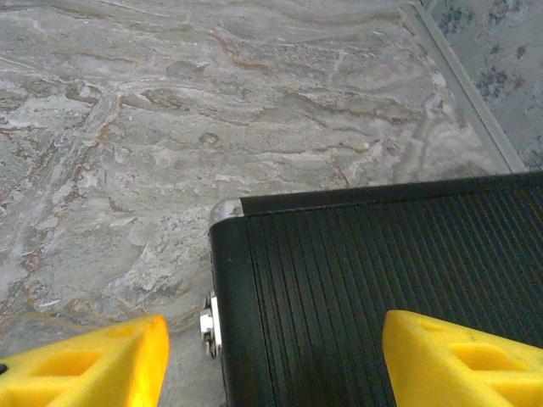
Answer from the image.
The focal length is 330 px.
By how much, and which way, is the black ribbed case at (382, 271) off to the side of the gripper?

0.046 m to the right.

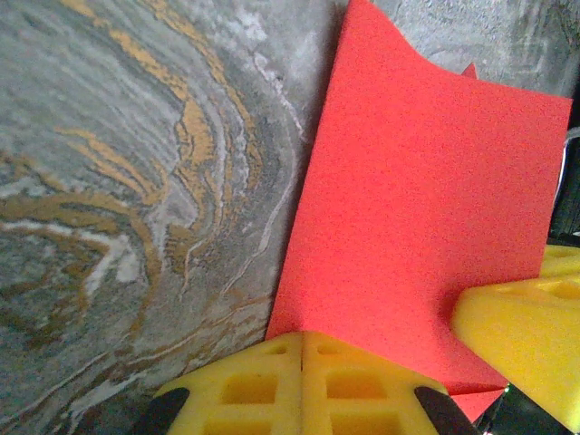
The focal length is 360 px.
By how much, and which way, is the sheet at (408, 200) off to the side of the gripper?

0.030 m to the right.

